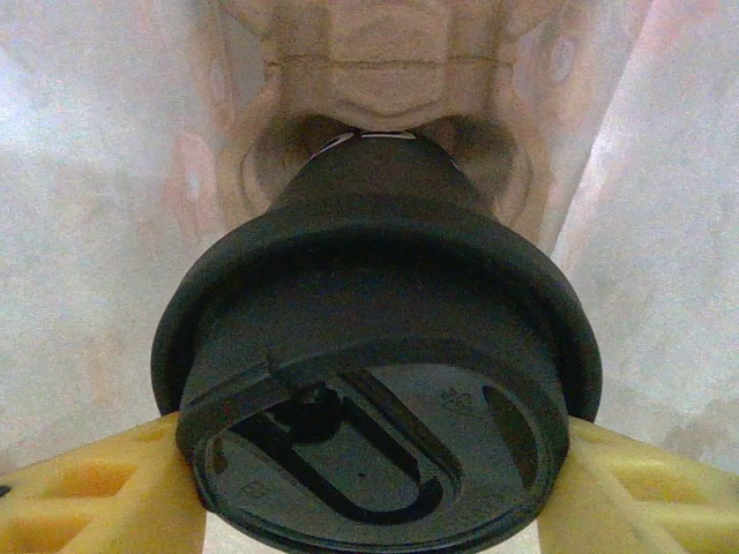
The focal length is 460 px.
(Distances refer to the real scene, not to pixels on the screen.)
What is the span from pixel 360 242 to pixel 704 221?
188mm

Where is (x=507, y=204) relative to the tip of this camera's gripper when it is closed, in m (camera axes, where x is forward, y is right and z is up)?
(0.062, 0.047, 0.058)

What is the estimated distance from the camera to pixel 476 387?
0.068m

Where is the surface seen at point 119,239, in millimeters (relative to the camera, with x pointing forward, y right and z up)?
(203, -112, 17)

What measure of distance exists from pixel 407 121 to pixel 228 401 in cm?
10.0

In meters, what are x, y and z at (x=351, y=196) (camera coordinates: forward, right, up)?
(0.080, -0.003, 0.014)

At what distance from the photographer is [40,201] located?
0.193 meters

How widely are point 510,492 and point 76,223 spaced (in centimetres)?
20.4

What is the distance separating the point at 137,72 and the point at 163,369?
125 mm

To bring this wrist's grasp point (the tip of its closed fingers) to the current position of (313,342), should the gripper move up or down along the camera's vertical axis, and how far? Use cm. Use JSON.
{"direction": "up", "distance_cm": 2.4}

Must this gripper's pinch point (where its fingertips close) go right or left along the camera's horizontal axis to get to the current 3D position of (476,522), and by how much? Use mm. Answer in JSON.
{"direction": "right", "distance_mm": 20}

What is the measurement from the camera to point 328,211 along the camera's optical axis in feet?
0.251

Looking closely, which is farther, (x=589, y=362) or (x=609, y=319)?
(x=609, y=319)

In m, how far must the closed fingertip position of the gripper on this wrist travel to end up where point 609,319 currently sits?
0.176

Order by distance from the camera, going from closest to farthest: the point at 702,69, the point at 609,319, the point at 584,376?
the point at 584,376 < the point at 702,69 < the point at 609,319

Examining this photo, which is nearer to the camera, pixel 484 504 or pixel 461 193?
pixel 484 504

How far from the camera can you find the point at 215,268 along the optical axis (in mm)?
79

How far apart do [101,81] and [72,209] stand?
60 millimetres

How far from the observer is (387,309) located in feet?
0.223

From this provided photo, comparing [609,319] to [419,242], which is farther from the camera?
[609,319]

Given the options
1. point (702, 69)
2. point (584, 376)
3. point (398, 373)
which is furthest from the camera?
point (702, 69)

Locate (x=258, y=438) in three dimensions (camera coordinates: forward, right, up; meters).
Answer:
(0.076, -0.018, -0.027)

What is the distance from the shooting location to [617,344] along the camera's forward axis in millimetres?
232

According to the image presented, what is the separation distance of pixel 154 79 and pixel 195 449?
14.4cm

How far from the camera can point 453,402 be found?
0.231ft

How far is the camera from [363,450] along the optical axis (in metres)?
0.077

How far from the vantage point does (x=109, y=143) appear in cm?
17.8
